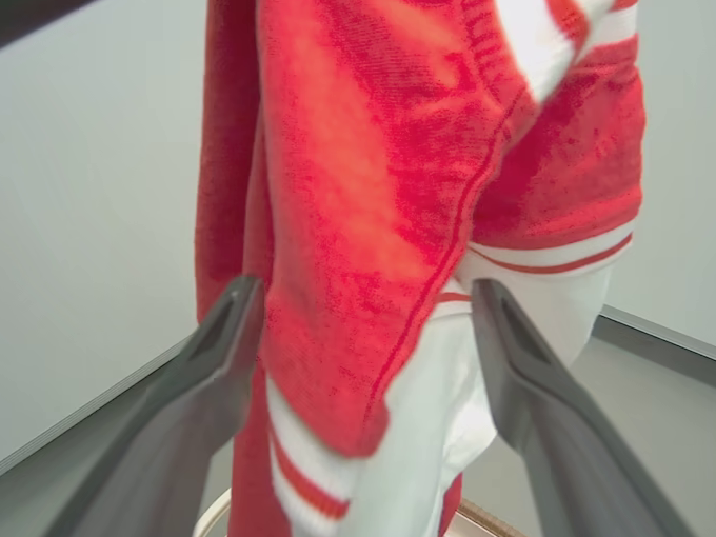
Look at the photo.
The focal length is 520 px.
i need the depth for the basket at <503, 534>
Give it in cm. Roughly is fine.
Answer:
Depth: 40 cm.
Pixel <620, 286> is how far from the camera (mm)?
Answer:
664 mm, roughly.
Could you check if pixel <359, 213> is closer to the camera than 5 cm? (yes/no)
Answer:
No
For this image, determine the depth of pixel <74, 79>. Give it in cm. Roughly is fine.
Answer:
47 cm from the camera.
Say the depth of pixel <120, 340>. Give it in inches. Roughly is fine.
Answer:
Approximately 24 in.
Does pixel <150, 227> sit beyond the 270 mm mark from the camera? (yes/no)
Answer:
Yes
